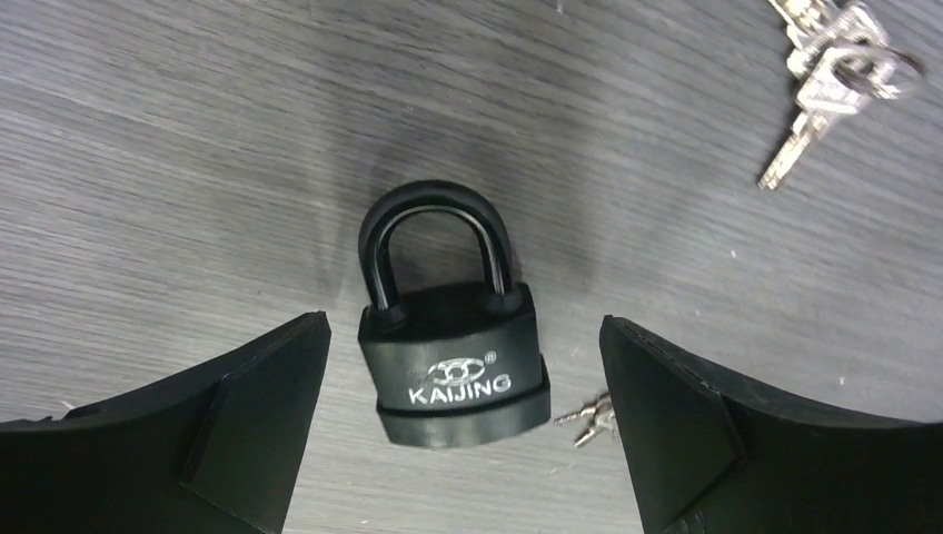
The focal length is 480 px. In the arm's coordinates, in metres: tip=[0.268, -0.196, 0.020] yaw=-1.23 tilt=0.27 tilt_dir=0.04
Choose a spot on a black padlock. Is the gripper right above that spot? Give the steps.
Black padlock: pixel (446, 338)
Where the gripper would land: (461, 327)
Error right in the image ≈ -0.005 m
Error up in the image ≈ 0.006 m, after correcting for the viewing angle (in raw pixels, the point is below the landing spot)
Image right, in the arm's axes = (cos(yaw), sin(yaw)) = (cos(-1.23), sin(-1.23)) = (0.334, -0.942)
Image up, in the arm's axes = (-sin(yaw), cos(yaw)) = (0.942, 0.334)
Move = error right × image right + error up × image up = -0.005 × (0.334, -0.942) + 0.006 × (0.942, 0.334) = (0.004, 0.007) m
Goal = tip + move = (0.268, -0.196) + (0.004, 0.007) = (0.272, -0.189) m
Length of the move = √(0.004² + 0.007²) = 0.008 m
Lined up (within 0.02 m)? 0.008 < 0.02, so yes
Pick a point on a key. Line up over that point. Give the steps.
Key: pixel (826, 99)
Where the gripper would land: (461, 327)
Error right in the image ≈ 0.094 m
Error up in the image ≈ 0.067 m
Image right, in the arm's axes = (cos(yaw), sin(yaw)) = (cos(-1.23), sin(-1.23)) = (0.334, -0.942)
Image up, in the arm's axes = (-sin(yaw), cos(yaw)) = (0.942, 0.334)
Move = error right × image right + error up × image up = 0.094 × (0.334, -0.942) + 0.067 × (0.942, 0.334) = (0.095, -0.066) m
Goal = tip + move = (0.268, -0.196) + (0.095, -0.066) = (0.363, -0.262) m
Length of the move = √(0.095² + (-0.066)²) = 0.116 m
Lined up already (within 0.02 m)? 0.116 ≥ 0.02, so no
